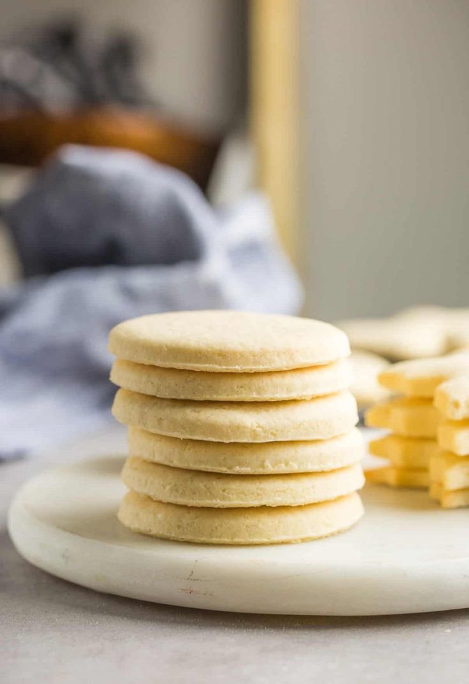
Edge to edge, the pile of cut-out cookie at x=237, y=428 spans 7 cm.
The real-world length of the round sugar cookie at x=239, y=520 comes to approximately 6 cm.
